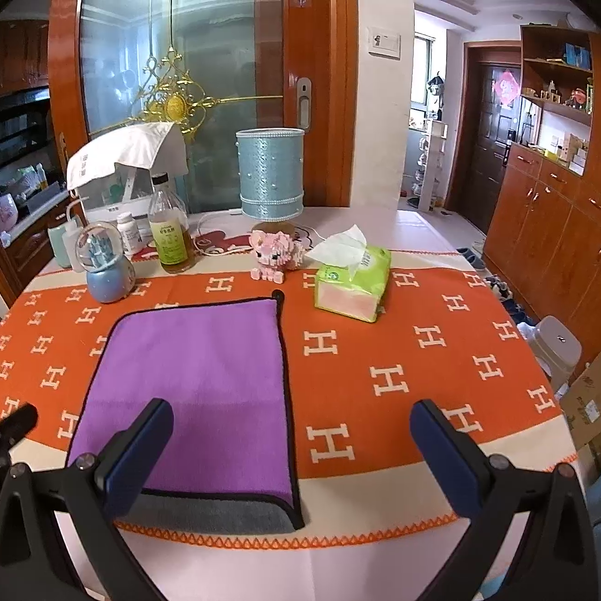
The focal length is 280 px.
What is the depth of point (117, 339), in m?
0.394
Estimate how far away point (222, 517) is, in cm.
21.5
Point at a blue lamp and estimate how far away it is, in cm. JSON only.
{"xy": [271, 155], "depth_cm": 46.1}
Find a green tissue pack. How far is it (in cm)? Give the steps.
Position in the image: (355, 297)
Endpoints: (318, 269), (385, 287)
Apparent size = sqrt((385 - 318)**2 + (287 - 269)**2) = 69 px
Physical size ~ 10.4 cm
Distance from the camera = focal length * physical size / apparent size = 280 * 10.4 / 69 = 42.2 cm
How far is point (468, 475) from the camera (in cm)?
6.3
